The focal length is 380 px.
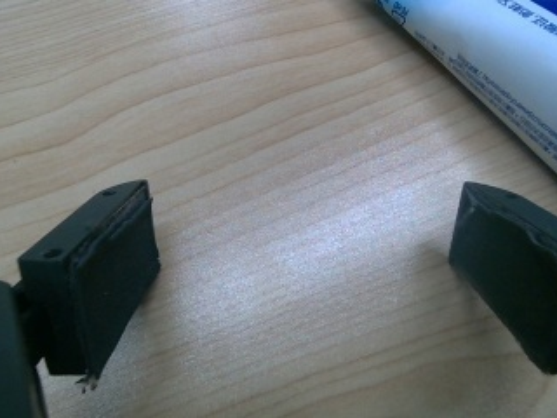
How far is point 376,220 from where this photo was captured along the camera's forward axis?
110mm

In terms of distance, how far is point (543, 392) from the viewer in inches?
3.59

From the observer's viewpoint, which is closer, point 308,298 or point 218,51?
point 308,298

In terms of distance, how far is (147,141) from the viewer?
12.0cm

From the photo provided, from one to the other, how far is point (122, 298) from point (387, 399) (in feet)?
0.21

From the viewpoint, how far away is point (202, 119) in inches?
4.87

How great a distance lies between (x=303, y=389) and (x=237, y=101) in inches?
3.52

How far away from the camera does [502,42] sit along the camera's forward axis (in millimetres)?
109

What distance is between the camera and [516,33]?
107mm

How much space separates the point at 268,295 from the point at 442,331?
0.05m

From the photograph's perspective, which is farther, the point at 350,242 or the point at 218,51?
the point at 218,51

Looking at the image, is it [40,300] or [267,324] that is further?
[267,324]

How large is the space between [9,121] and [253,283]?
0.317 ft

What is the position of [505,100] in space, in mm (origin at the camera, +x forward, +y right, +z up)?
(112, 68, 33)

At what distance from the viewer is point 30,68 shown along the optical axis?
0.433 feet

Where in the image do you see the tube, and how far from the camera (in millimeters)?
(536, 82), 104 millimeters

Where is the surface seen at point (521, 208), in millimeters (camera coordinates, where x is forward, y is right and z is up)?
(74, 48, 0)

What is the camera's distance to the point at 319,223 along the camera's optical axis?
0.11 meters
